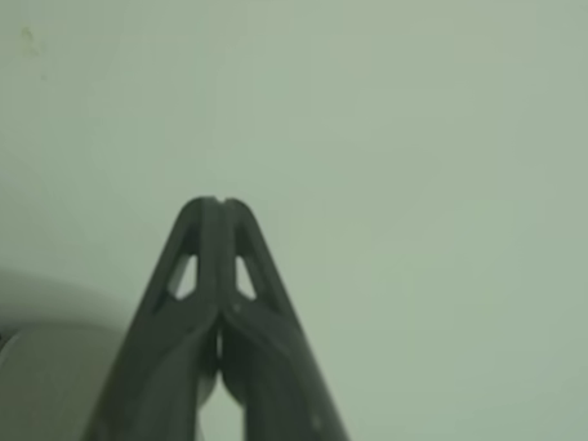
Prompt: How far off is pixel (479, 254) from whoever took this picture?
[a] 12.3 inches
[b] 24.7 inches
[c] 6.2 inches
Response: [b]

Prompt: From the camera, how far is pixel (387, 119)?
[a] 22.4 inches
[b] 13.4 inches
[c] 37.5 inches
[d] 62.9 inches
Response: [a]

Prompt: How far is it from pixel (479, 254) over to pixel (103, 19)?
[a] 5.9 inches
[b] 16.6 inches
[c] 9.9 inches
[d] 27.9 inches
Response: [b]

